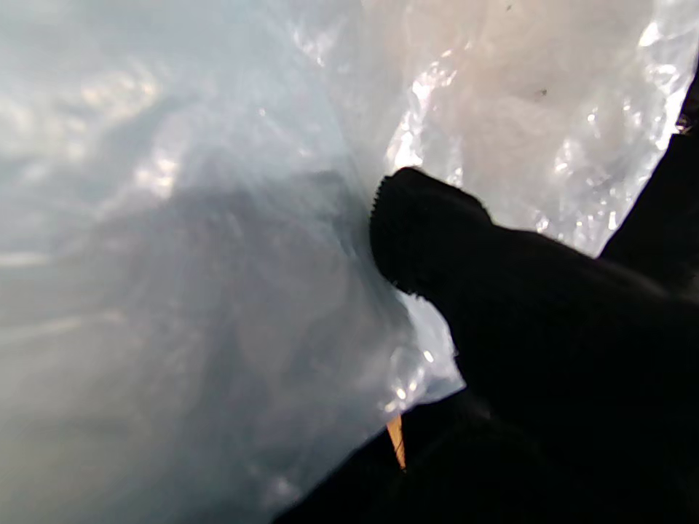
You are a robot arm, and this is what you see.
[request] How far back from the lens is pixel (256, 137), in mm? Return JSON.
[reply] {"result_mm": 110}
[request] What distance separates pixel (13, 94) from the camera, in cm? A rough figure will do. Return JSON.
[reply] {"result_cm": 8}
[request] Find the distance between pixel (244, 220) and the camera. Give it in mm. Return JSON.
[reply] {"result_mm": 105}
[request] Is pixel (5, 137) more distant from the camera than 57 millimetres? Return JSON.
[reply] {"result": true}
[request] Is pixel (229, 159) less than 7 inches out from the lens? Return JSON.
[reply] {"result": true}
